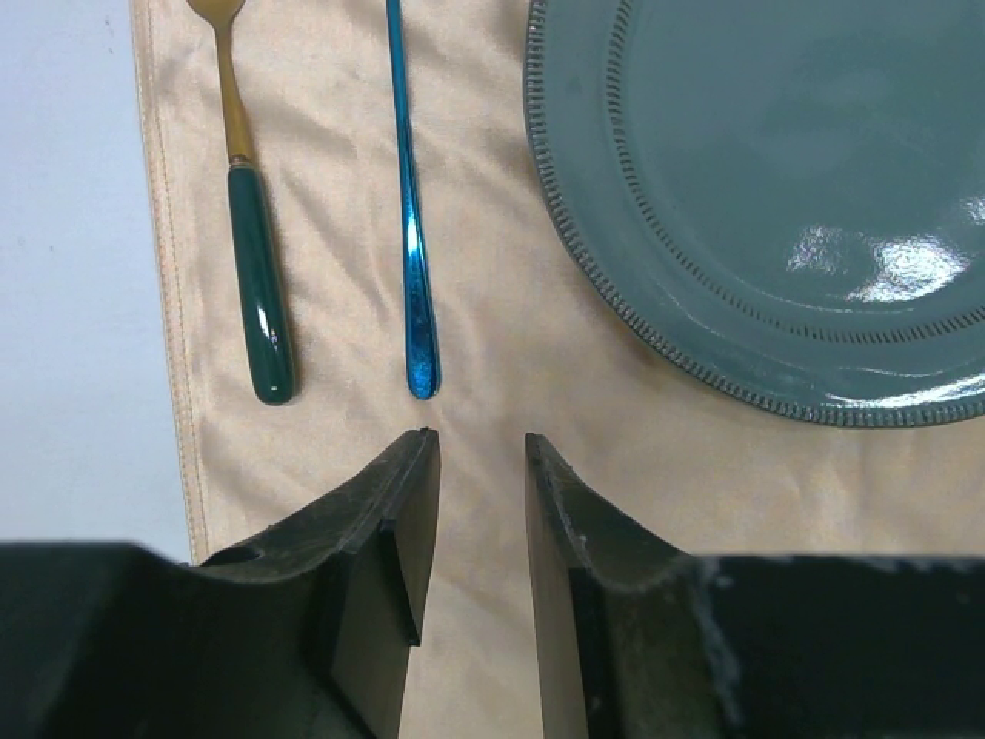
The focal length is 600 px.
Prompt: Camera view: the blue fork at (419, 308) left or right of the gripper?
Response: left

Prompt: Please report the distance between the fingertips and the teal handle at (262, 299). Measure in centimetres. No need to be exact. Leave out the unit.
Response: 10

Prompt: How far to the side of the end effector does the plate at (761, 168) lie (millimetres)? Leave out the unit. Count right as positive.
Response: 88

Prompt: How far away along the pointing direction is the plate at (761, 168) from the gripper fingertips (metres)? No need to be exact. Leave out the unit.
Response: 0.09

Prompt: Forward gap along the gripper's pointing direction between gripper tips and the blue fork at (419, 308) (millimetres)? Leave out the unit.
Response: 68

